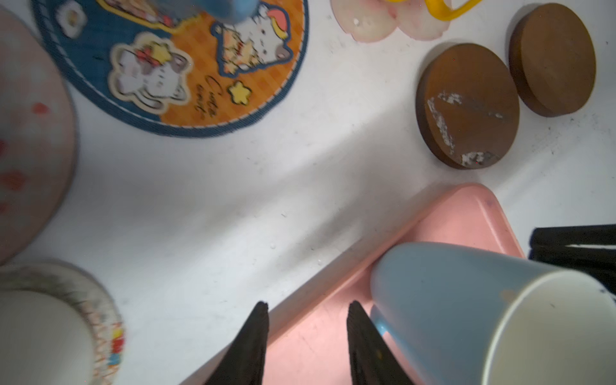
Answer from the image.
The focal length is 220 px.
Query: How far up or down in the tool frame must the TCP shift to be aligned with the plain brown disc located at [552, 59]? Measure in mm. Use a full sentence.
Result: The TCP, moving up or down in the gripper frame to center on the plain brown disc located at [552, 59], needs to go 98 millimeters up.
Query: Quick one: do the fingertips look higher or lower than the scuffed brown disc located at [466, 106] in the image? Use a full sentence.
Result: In the image, the fingertips appear lower than the scuffed brown disc located at [466, 106].
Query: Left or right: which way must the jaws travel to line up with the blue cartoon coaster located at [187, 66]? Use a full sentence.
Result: The blue cartoon coaster located at [187, 66] is positioned to the gripper's left.
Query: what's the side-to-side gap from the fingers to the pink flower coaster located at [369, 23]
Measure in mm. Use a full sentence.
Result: I need to move sideways to line up with the pink flower coaster located at [369, 23], and the move is 54 millimeters to the right.
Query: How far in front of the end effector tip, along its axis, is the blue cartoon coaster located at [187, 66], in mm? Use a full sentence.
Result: In the gripper's forward direction, the gap from the tips to the blue cartoon coaster located at [187, 66] measures 112 millimeters.
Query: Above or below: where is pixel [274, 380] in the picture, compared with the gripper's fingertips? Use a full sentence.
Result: Pixel [274, 380] appears below the gripper's fingertips in the picture.
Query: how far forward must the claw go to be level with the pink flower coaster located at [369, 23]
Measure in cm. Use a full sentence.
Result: Projected onto the approach axis, the distance from the fingertips to the pink flower coaster located at [369, 23] comes to 16.5 centimeters.
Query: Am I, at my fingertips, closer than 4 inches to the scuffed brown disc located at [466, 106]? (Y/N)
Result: N
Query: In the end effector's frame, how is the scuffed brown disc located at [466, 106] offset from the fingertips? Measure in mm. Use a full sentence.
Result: The fingertips will meet the scuffed brown disc located at [466, 106] after a gripper-frame move of 146 millimeters to the right, 61 millimeters up and 145 millimeters forward.
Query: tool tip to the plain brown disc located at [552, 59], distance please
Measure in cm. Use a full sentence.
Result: The plain brown disc located at [552, 59] sits 33.5 centimeters from the gripper's fingertips.
